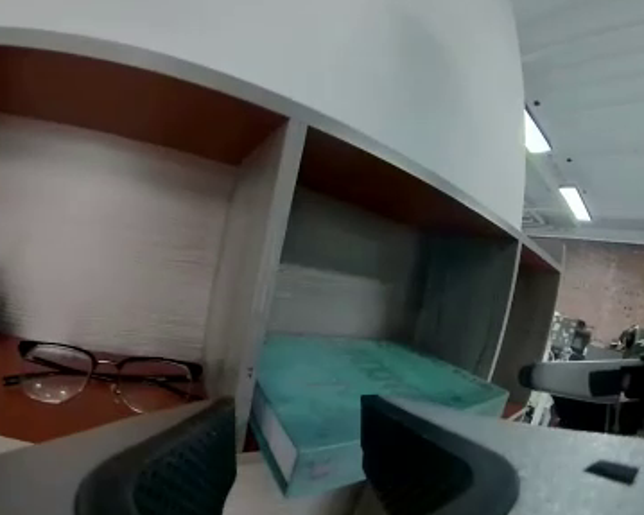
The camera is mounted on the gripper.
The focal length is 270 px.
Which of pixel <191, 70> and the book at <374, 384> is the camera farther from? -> the book at <374, 384>
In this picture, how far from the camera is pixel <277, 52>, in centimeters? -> 25.2 centimeters
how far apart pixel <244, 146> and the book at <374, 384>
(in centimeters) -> 21.9 centimeters
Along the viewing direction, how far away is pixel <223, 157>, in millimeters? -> 226 millimeters
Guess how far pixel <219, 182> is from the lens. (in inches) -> 9.5 inches
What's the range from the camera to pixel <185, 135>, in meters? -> 0.183 meters
